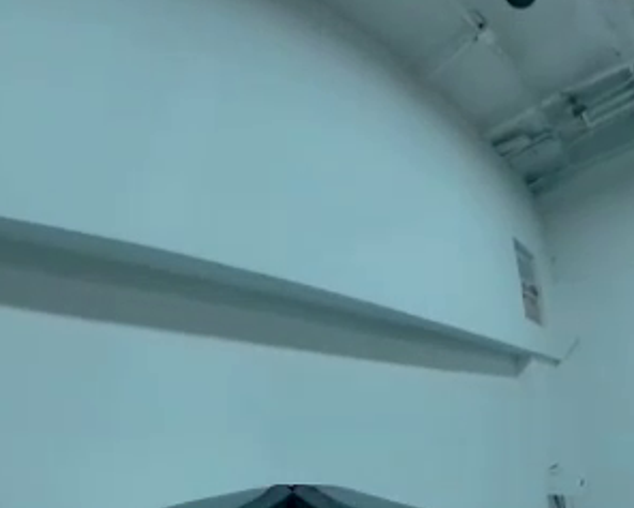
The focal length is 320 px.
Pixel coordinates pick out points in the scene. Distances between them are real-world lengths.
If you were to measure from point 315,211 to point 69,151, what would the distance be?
692 mm

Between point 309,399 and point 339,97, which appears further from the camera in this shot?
point 339,97

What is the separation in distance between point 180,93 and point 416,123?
49.05 inches

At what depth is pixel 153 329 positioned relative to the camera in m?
0.756

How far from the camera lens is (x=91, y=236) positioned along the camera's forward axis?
62.2cm

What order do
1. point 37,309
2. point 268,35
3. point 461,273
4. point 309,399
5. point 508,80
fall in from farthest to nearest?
point 508,80
point 461,273
point 268,35
point 309,399
point 37,309

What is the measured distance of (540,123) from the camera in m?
2.211

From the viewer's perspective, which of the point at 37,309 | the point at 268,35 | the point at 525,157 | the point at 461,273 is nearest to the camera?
the point at 37,309

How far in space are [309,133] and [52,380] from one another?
1.073 m

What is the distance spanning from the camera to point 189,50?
38.09 inches

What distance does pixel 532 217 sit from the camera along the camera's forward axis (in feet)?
8.499

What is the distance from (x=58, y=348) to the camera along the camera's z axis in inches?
23.68

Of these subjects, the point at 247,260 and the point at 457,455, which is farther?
the point at 457,455

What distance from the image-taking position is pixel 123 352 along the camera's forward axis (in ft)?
2.258

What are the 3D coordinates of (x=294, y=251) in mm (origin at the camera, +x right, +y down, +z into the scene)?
(-63, -7, 917)

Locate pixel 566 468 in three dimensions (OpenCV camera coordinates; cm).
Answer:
(192.5, 146.9, 175.3)

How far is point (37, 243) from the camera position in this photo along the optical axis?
0.619 m

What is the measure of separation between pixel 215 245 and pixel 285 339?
15.19 inches

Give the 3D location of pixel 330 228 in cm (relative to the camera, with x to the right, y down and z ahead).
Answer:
(4.4, -8.2, 104.0)

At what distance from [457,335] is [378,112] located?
1.085 metres

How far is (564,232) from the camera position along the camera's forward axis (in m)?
2.532

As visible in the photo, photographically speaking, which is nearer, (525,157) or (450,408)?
(450,408)

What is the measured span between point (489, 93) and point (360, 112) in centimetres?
133.3
